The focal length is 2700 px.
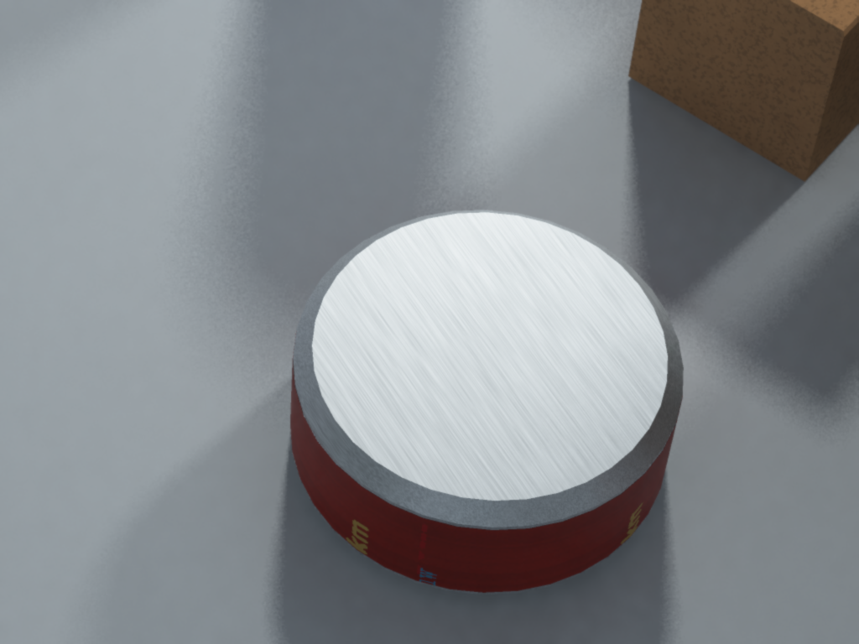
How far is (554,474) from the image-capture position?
1.850 feet

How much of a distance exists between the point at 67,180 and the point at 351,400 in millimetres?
116

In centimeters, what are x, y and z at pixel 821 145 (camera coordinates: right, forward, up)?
(9.5, 65.6, 4.3)

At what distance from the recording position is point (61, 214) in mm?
642

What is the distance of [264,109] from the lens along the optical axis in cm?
66.6

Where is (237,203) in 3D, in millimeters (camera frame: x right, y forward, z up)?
(-46, 647, 28)

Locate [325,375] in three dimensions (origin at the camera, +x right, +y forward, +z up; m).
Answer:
(-0.022, 0.576, -0.011)

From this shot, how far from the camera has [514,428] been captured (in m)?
0.570

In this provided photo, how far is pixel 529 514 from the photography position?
56.0 cm

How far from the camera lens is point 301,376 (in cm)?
57.8

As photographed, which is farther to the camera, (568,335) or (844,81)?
(844,81)

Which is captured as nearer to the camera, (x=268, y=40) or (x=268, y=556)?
(x=268, y=556)

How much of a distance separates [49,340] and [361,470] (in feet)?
0.313

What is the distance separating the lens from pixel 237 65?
2.211 feet

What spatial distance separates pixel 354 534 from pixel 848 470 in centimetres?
11.6

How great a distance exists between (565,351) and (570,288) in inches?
0.68

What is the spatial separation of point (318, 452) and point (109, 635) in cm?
5.9

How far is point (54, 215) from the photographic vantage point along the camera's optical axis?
2.105ft

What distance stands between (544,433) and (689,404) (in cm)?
6.2

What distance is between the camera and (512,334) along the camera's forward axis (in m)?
0.585

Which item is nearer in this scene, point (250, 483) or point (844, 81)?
point (250, 483)
